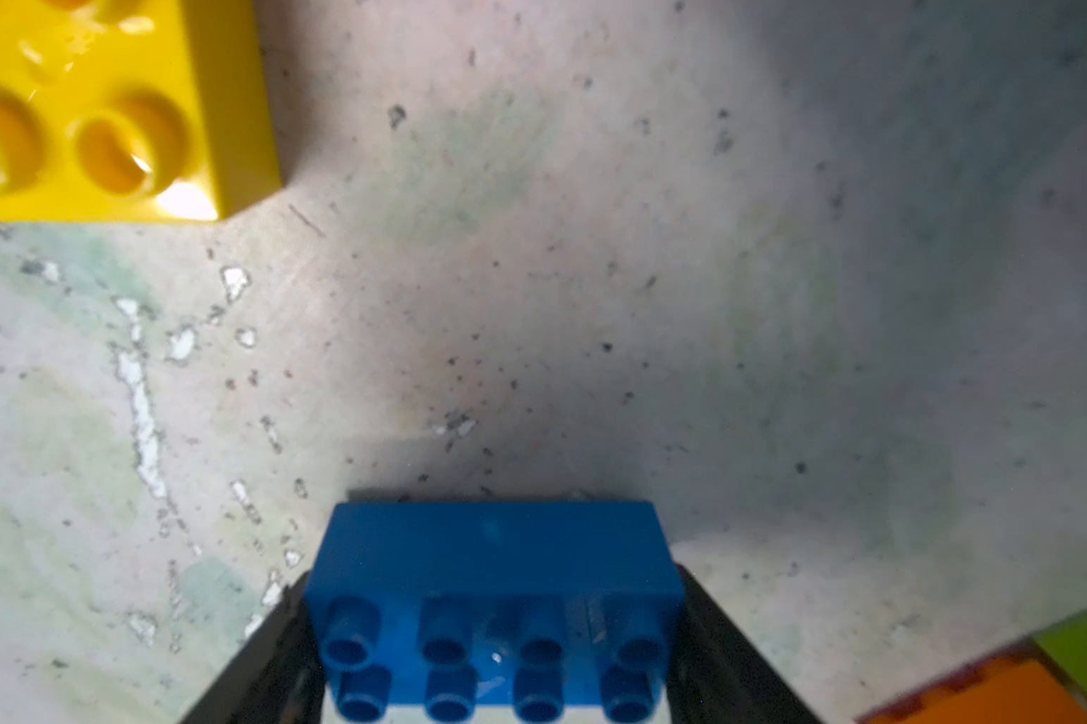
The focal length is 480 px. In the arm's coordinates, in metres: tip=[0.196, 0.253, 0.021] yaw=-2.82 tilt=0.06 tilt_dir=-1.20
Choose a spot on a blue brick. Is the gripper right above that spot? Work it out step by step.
Blue brick: at (493, 582)
Going straight down, the gripper lands at: (483, 584)
Gap right in the picture ≈ 0.002 m
Gap up in the picture ≈ 0.014 m
Picture right, in the arm's axes = (cos(yaw), sin(yaw)) = (cos(-2.82), sin(-2.82)) = (-0.949, -0.316)
Picture up, in the arm's axes = (-sin(yaw), cos(yaw)) = (0.316, -0.949)
Move = gap right * picture right + gap up * picture up = 0.002 * (-0.949, -0.316) + 0.014 * (0.316, -0.949) = (0.003, -0.014) m
Goal = tip + move = (0.196, 0.253) + (0.003, -0.014) = (0.199, 0.239) m
Distance to move = sqrt(0.003^2 + (-0.014)^2) = 0.014 m
Lined up (within 0.02 m)? 0.014 < 0.02, so yes
